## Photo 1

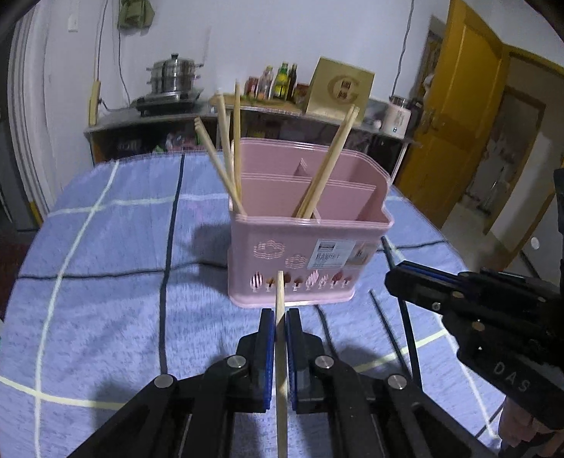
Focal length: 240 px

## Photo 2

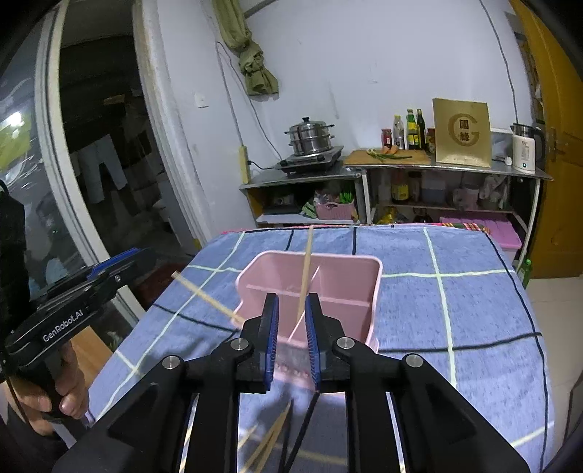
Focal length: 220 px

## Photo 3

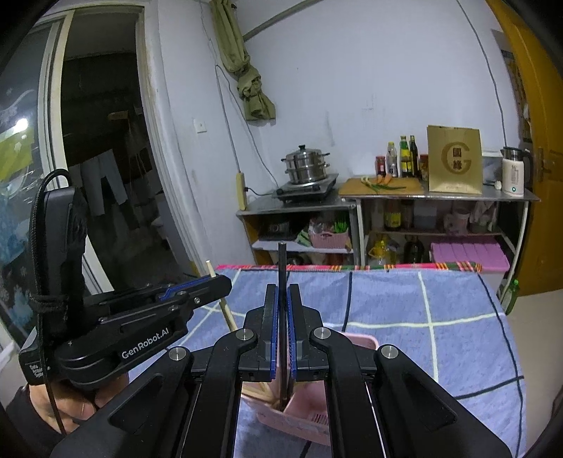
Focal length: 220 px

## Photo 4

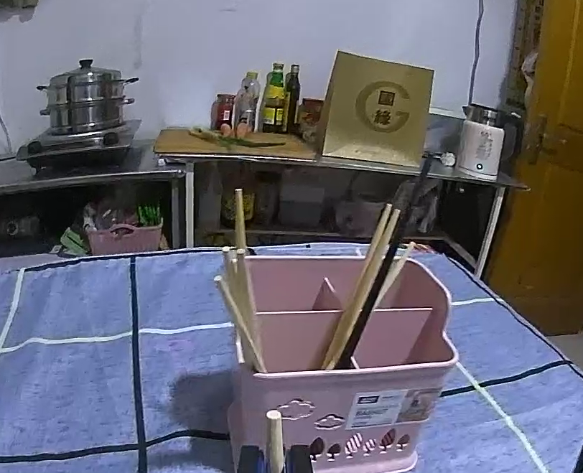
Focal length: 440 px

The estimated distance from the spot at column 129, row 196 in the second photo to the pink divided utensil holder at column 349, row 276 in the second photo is 354 cm.
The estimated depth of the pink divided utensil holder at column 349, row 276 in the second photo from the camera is 24 cm.
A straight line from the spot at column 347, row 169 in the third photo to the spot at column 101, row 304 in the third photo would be 151 cm long.
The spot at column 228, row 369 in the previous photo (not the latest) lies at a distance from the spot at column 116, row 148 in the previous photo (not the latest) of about 318 cm.
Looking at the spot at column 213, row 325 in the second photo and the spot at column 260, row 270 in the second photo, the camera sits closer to the spot at column 260, row 270 in the second photo.
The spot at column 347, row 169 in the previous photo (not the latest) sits 140 cm from the camera.
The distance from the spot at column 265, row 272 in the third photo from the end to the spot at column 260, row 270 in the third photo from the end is 1 cm.
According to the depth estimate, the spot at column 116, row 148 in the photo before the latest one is 208 cm from the camera.
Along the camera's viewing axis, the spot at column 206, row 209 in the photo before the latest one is 116 cm out.
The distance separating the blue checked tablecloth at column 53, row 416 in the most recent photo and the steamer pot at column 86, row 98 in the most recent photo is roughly 108 cm.
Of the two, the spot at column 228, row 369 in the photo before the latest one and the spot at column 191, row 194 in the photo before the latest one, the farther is the spot at column 191, row 194 in the photo before the latest one.
